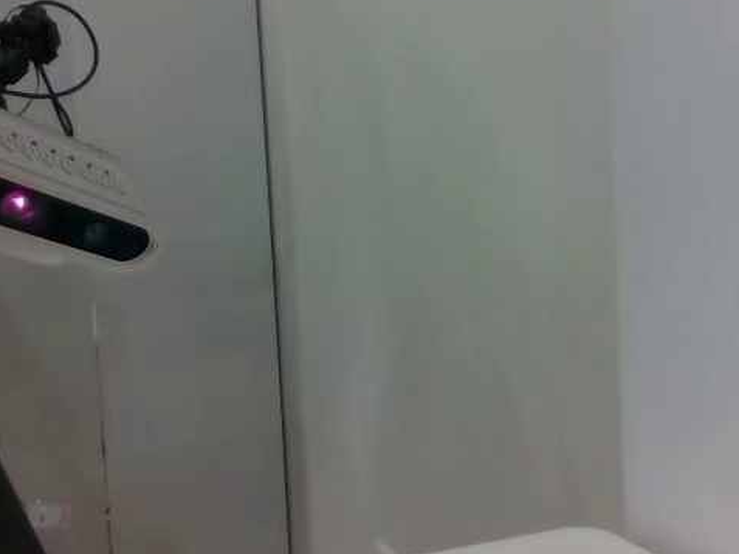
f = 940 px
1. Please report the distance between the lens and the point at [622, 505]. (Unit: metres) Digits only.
0.76
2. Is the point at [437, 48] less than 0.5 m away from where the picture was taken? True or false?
False.
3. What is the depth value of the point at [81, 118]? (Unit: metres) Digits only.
1.62
